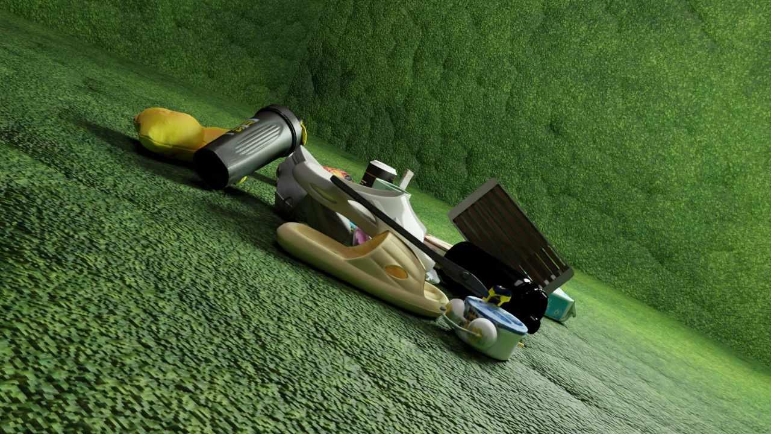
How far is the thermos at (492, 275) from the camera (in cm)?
91.6
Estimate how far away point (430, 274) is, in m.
0.946
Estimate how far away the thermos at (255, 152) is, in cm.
93.8
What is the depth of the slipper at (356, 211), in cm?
84.7
